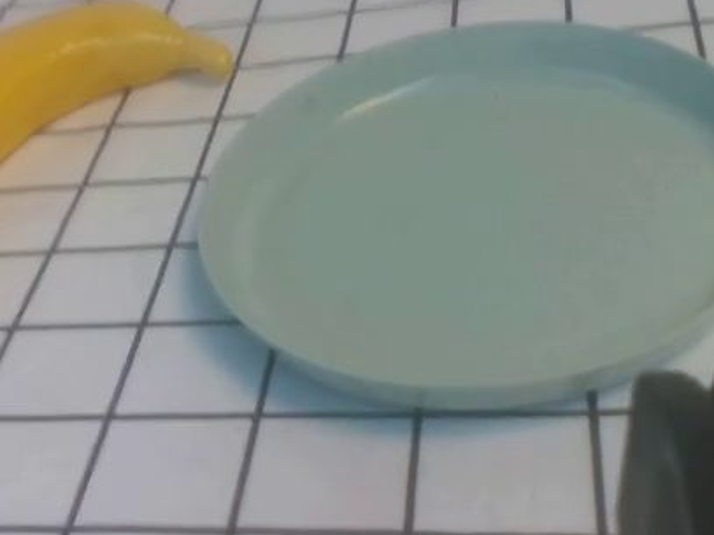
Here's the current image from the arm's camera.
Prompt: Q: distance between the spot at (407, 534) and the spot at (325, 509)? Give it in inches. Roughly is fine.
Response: About 1 in

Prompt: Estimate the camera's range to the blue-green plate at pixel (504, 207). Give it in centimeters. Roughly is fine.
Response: About 37 cm

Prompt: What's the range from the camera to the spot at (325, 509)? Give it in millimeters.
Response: About 294 mm

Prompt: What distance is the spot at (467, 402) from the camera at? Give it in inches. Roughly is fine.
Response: About 12 in

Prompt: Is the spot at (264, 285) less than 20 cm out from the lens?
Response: Nope

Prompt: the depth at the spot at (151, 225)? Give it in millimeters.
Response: About 411 mm

